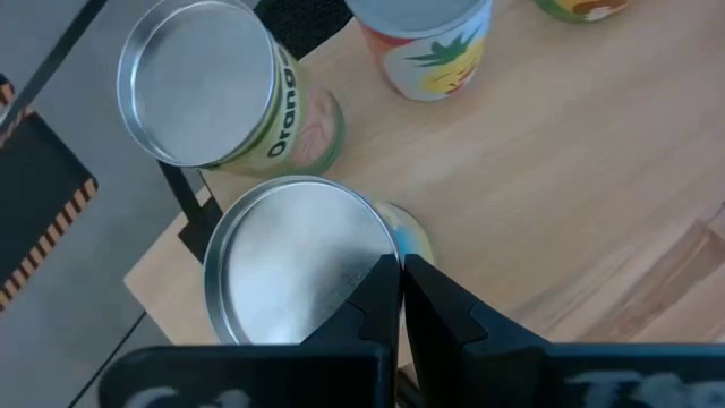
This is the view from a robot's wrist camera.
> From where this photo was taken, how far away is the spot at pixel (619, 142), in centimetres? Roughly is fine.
20 cm
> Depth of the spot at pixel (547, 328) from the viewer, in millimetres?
341 mm
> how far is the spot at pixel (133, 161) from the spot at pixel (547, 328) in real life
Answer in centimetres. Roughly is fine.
146 cm
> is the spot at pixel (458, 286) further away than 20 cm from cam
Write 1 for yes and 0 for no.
0
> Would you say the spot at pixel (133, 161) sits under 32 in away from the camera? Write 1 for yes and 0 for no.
0
